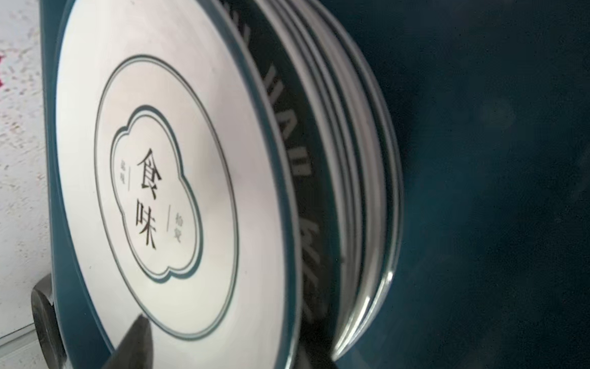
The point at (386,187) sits 114 mm from the camera.
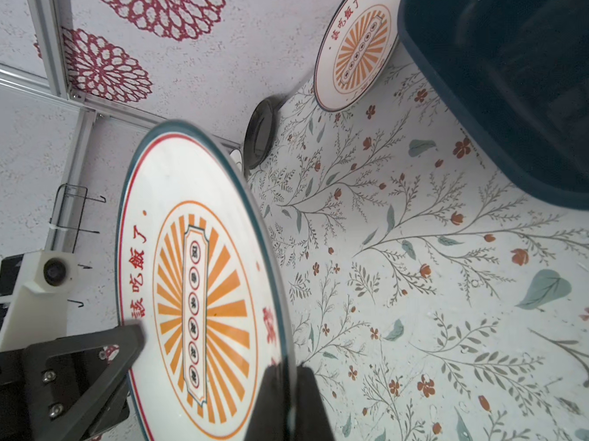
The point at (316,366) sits 394 mm from the camera.
